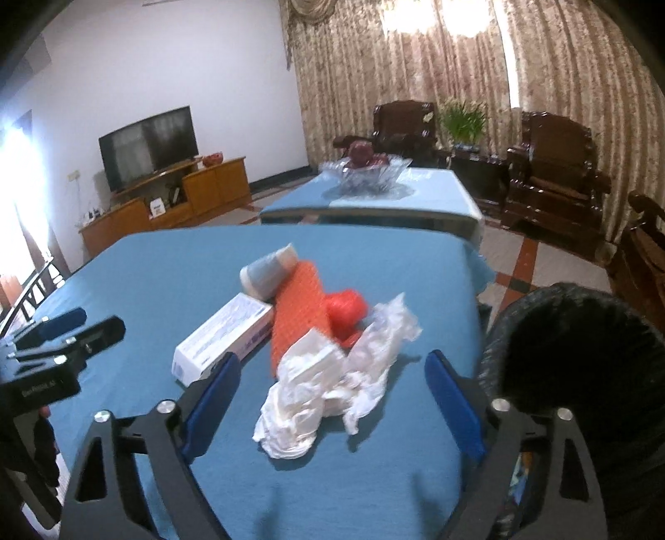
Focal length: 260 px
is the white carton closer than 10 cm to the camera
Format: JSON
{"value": false}
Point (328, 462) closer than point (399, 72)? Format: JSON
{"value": true}
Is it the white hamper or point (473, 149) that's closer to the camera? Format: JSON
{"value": null}
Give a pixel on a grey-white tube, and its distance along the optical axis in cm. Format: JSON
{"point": [270, 270], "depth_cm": 28}
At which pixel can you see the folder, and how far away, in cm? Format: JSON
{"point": null, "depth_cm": null}
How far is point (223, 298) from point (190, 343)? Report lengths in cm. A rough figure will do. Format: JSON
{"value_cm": 12}
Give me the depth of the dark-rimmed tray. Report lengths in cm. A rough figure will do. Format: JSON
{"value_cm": null}
